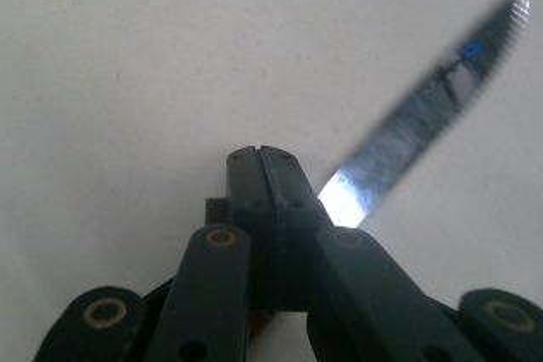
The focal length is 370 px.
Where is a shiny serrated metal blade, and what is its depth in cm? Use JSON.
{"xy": [369, 174], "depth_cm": 11.3}
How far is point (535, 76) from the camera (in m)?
0.112
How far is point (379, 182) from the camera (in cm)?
11.2
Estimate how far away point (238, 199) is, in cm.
7.9
